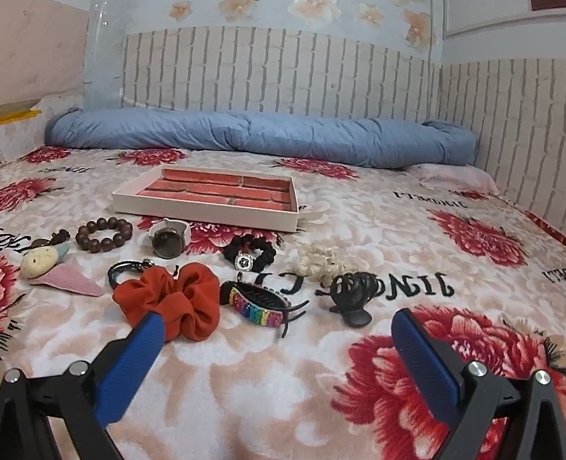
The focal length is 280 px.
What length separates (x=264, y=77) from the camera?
1.28 meters

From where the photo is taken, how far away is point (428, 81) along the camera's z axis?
4.207 ft

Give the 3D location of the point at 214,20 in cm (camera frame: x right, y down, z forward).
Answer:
(-35.7, -111.6, 111.6)

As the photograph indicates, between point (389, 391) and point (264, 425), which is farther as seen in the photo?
point (389, 391)

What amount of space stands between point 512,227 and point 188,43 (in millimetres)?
1659

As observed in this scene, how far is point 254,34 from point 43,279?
1444 millimetres

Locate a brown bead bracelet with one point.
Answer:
(104, 234)

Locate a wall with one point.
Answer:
(544,115)

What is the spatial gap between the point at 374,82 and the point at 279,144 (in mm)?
774

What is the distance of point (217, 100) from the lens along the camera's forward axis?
1.32 metres

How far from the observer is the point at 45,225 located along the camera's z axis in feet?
1.17

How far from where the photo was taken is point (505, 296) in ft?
1.01

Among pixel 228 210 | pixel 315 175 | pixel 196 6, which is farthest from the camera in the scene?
pixel 196 6

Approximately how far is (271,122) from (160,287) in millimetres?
949

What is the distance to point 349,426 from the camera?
5.99 inches

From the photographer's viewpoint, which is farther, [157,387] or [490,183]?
[490,183]

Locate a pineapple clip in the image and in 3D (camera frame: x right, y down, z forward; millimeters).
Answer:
(42, 263), at (-278, 38, 226)

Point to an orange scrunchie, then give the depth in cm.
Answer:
[171,298], 20.6 cm

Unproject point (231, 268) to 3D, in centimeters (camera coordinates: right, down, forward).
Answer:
(-6.5, 4.9, 34.3)

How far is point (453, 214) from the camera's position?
2.181 ft

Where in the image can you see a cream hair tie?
(321, 260)

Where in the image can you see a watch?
(169,238)

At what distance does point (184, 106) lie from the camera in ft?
4.33
